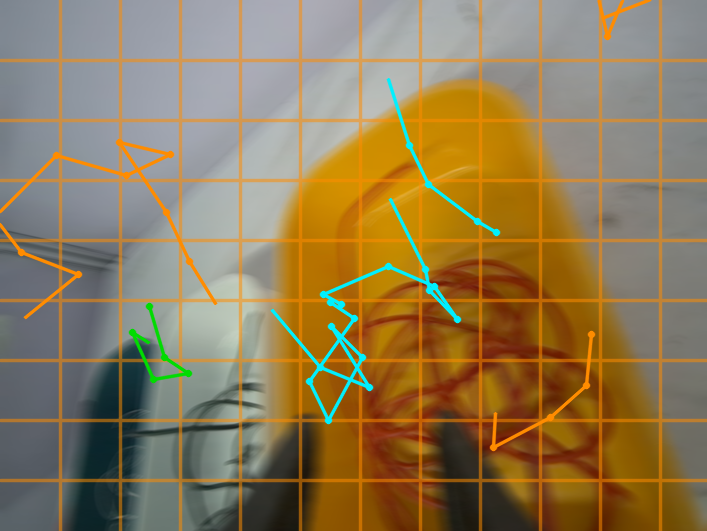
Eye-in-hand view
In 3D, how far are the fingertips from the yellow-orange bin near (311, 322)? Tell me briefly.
Around 11.5 cm to the yellow-orange bin near (311, 322).

